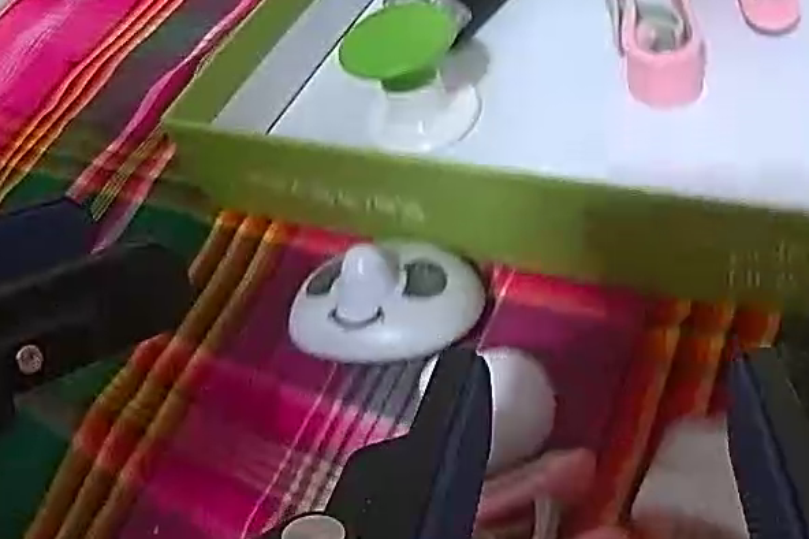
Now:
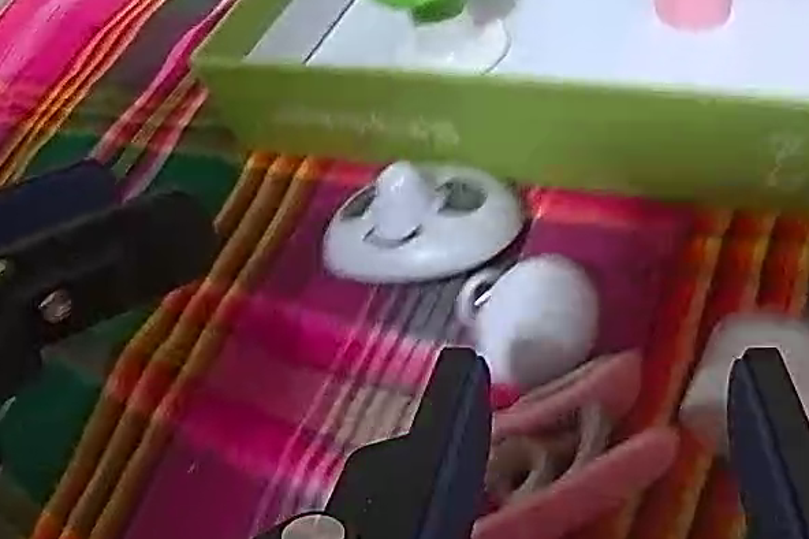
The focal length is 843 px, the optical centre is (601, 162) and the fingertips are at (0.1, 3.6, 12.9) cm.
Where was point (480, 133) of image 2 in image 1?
[445, 213]
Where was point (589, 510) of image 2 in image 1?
out of view
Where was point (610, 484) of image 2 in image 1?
out of view
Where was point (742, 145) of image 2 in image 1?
[704, 235]
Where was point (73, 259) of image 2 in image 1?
[53, 307]
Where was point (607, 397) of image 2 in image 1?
[560, 489]
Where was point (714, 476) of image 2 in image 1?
out of view
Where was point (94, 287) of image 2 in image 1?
[67, 342]
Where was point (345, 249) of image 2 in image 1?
[308, 326]
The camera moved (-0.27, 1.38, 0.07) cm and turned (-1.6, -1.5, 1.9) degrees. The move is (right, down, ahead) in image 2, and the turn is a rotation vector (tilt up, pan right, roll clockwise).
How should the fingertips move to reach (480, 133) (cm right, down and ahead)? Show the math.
In image 1: (445, 213)
Lens distortion: small
Corrected for the turn = (445, 213) rotated by (1.6, 1.5, -1.9) degrees = (469, 194)
Parallax in y = 194 − 133 = 61 px
Pixels from centre = 194 − 162 = 32 px
Depth = (focal length × move down − pixels from centre × move ahead) ÷ parallax = (843 × 1.38 − 32 × 0.07) ÷ 61 = (1163.34 − 2.24) ÷ 61 = 1161.1 ÷ 61 = 19.0 cm
Right of the camera = (x − centre x) × depth ÷ focal length = (480 − 601) × 19.0 ÷ 843 = -2.7 cm
Down from the camera = (y − centre y) × depth ÷ focal length = (133 − 162) × 19.0 ÷ 843 = -0.7 cm
From the fingertips = (right, down, depth) − fingertips = (-2.7, -0.7, 19.0) − (0.1, 3.6, 12.9) = (-2.8, -4.3, 6.1) cm
If I closed now, would that point be between the fingertips? no
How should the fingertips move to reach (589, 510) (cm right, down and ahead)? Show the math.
In image 1: out of view, so can't triangulate
Depth by eye ≈ 13.6 cm
Right of the camera ≈ -0.2 cm
Down from the camera ≈ 6.0 cm
From the fingertips = (right, down, depth) − fingertips = (-0.2, 6.0, 13.6) − (0.1, 3.6, 12.9) = (-0.3, 2.4, 0.7) cm
If I closed now, would that point be between the fingertips? no
